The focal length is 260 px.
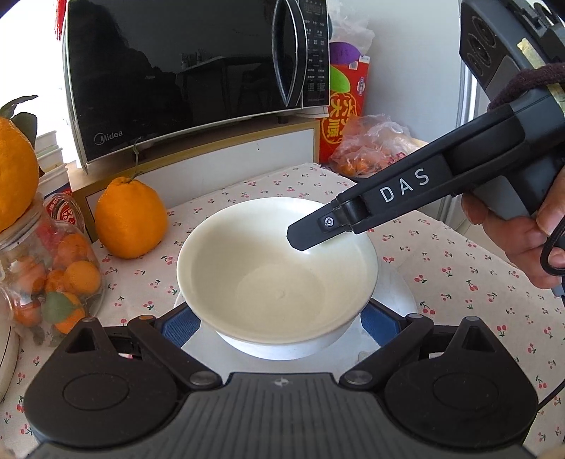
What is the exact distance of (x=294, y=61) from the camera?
1.240ft

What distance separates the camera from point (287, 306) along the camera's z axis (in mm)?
153

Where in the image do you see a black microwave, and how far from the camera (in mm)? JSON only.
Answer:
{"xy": [184, 71], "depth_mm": 291}

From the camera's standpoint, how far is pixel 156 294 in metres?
0.24

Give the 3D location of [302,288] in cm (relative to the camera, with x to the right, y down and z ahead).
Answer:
(1.4, 3.0, 16.2)

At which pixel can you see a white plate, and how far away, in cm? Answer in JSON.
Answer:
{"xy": [399, 300], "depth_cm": 17.6}

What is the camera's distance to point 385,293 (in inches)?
7.30

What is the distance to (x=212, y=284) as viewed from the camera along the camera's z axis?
14.7 centimetres

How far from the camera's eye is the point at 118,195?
0.25 meters

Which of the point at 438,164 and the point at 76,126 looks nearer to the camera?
the point at 438,164

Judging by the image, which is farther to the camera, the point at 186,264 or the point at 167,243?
the point at 167,243

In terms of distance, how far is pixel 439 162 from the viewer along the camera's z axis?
6.7 cm

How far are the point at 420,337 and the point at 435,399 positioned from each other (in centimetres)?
3.3

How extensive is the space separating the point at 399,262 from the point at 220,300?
21.1cm

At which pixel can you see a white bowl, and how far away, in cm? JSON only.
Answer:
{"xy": [275, 272], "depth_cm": 17.3}

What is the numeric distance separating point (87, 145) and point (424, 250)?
0.44 m

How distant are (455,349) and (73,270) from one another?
293mm

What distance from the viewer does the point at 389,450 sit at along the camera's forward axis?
0.04 metres

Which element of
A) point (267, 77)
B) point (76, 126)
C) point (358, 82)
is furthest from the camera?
point (358, 82)

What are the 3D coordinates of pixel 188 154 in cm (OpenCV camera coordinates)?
(-15.0, -13.8, 39.5)
